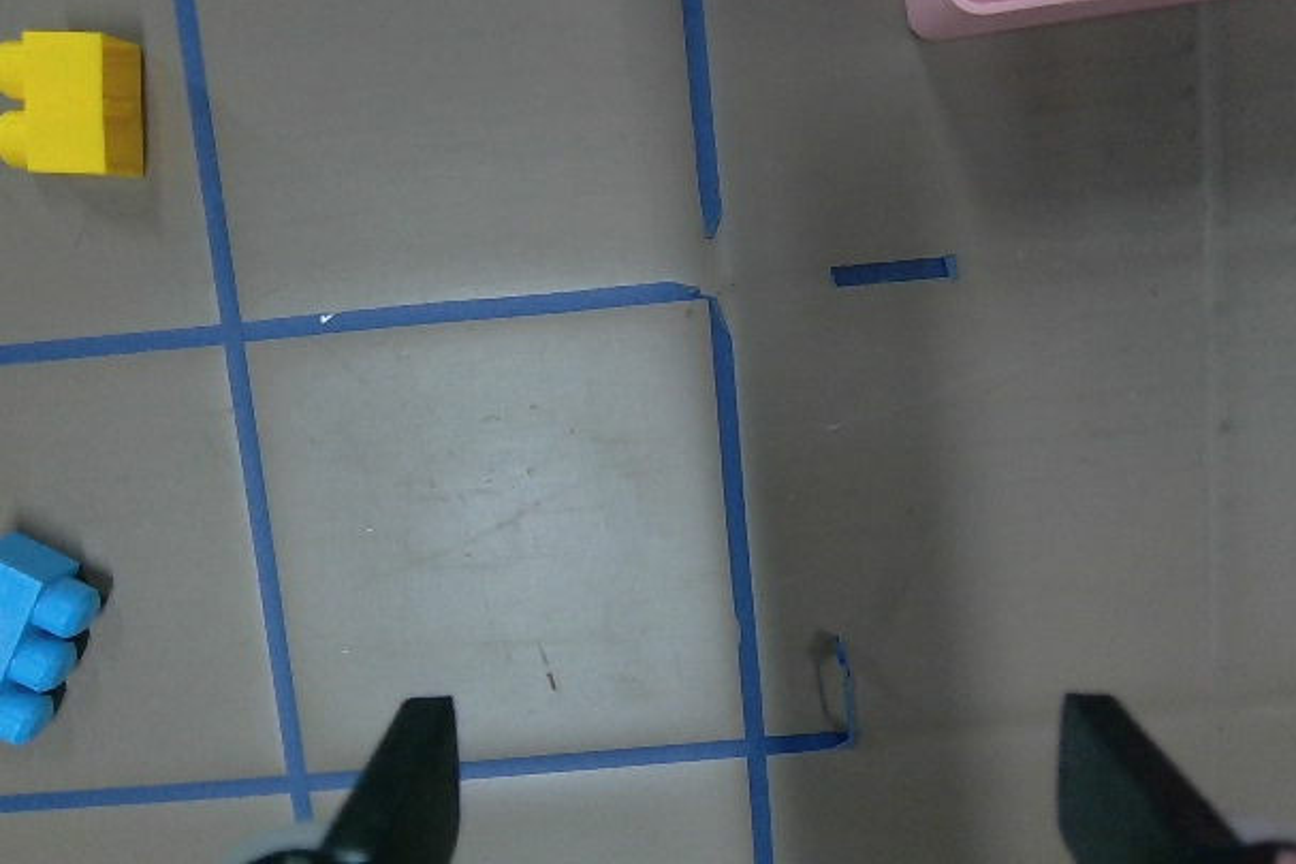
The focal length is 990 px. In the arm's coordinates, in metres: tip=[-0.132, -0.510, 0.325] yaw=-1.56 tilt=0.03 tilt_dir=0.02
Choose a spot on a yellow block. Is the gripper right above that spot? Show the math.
Yellow block: at (77, 80)
Going straight down, the gripper lands at: (719, 417)
Gap right in the picture ≈ -0.286 m
Gap up in the picture ≈ 0.165 m
Picture right, in the arm's axes = (cos(yaw), sin(yaw)) = (cos(-1.56), sin(-1.56)) = (0.011, -1.000)
Picture up, in the arm's axes = (-sin(yaw), cos(yaw)) = (1.000, 0.011)
Move = gap right * picture right + gap up * picture up = -0.286 * (0.011, -1.000) + 0.165 * (1.000, 0.011) = (0.162, 0.288) m
Target = tip + move = (-0.132, -0.510) + (0.162, 0.288) = (0.030, -0.222) m
Length of the move = sqrt(0.162^2 + 0.288^2) = 0.330 m
Lined up (within 0.02 m)? 0.330 >= 0.02, so no
